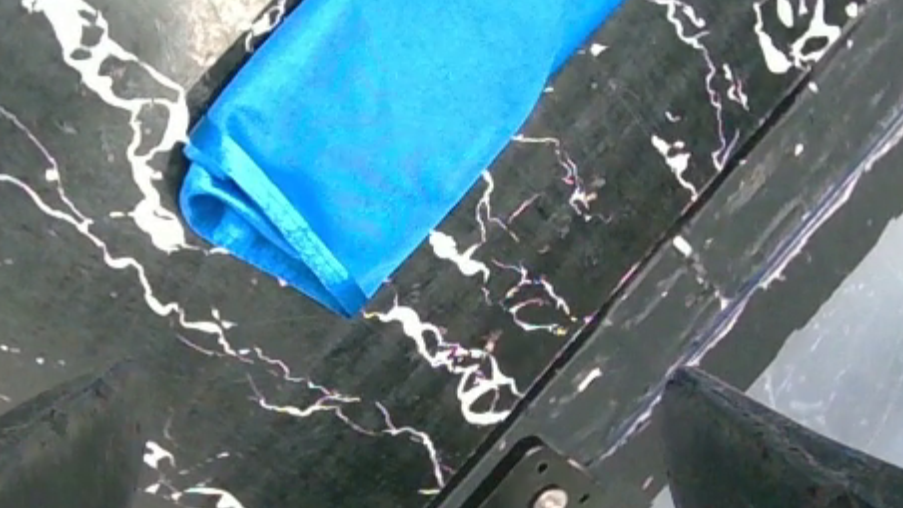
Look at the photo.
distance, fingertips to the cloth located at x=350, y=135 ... 15.0 cm
